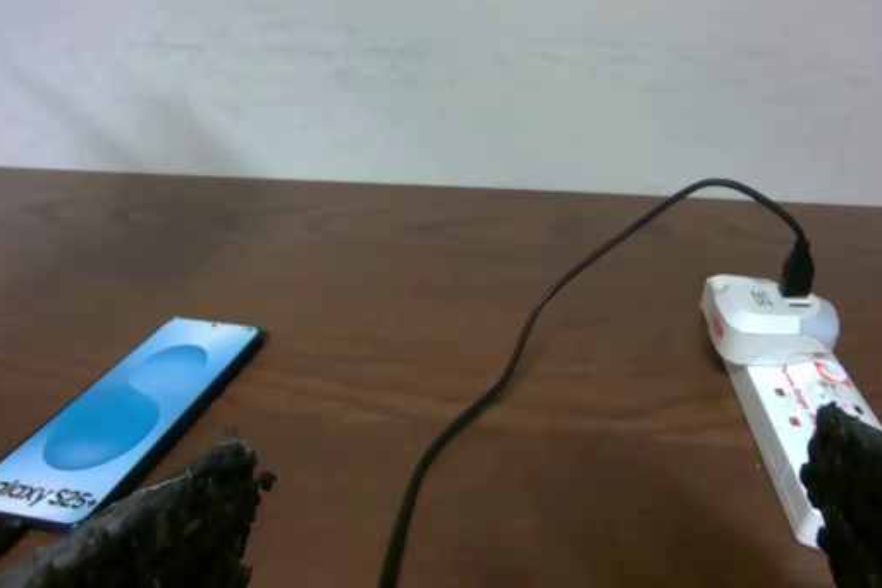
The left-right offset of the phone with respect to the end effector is 21.8 centimeters to the left.
